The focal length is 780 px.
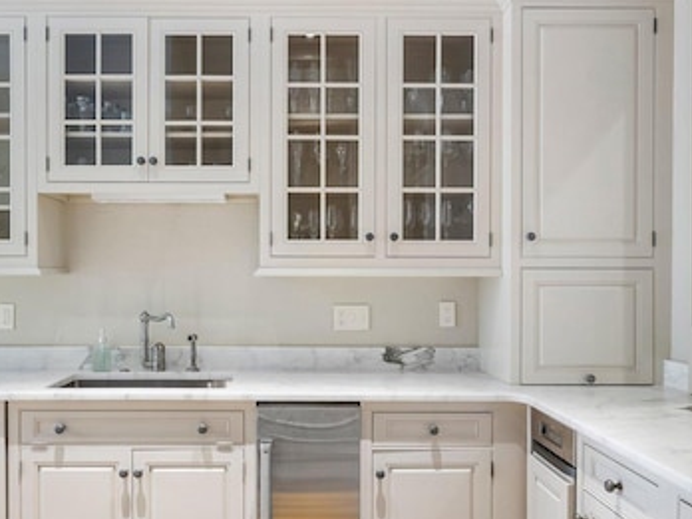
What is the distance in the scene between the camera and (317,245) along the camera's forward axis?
3.04 meters

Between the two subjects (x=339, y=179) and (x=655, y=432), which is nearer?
(x=655, y=432)

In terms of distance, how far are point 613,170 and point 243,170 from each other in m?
1.39

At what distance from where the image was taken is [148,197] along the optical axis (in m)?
3.03

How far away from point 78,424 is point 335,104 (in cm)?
153

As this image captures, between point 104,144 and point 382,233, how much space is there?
3.72ft

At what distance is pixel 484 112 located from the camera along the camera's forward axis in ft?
10.1

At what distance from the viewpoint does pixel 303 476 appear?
8.99ft

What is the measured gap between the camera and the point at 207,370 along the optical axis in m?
3.29

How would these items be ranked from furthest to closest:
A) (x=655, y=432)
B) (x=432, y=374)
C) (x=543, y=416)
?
(x=432, y=374) → (x=543, y=416) → (x=655, y=432)

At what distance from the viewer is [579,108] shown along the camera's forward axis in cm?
295

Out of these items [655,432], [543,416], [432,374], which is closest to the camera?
[655,432]

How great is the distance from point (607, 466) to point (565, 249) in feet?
3.37

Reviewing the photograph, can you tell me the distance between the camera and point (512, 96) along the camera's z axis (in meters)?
2.95

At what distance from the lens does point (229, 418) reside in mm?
2756

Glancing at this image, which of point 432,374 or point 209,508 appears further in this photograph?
point 432,374

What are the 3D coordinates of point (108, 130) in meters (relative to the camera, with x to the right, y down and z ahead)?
(-0.92, -0.50, 3.00)

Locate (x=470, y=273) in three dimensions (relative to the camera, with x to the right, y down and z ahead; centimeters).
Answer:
(48, 6, 306)

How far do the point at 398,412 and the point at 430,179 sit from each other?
0.91 m

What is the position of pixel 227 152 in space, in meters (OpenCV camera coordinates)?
(-0.46, -0.42, 3.03)

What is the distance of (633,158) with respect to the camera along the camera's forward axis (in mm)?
2960

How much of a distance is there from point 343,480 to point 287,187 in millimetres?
1120

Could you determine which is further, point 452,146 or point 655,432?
point 452,146
